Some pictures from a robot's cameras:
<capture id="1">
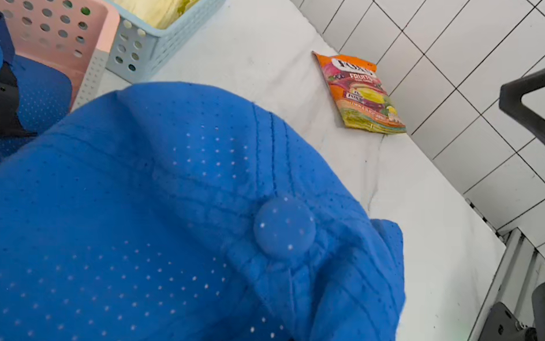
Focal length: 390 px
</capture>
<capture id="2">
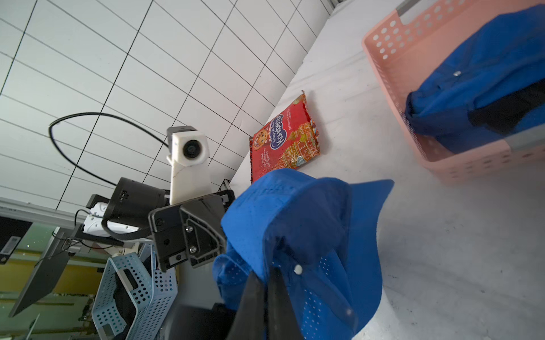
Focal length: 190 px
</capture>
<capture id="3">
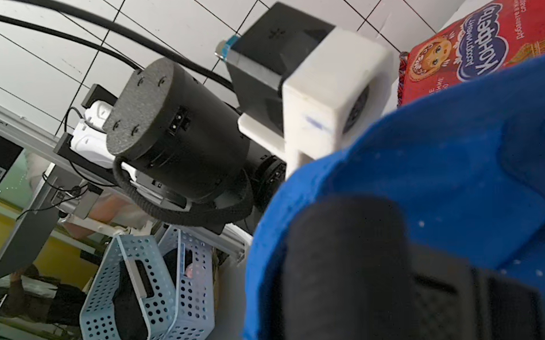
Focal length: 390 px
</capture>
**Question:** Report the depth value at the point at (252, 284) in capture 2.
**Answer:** 3.1 in

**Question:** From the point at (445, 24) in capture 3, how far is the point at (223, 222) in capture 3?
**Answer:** 23.3 in

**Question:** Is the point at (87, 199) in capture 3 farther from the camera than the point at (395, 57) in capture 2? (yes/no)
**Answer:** yes

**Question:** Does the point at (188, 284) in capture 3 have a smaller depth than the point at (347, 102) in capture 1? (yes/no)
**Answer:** no

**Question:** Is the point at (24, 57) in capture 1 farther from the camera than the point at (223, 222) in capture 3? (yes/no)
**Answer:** yes

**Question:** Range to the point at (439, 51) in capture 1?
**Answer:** 25.1 in

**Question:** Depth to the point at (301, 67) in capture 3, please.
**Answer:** 4.5 in

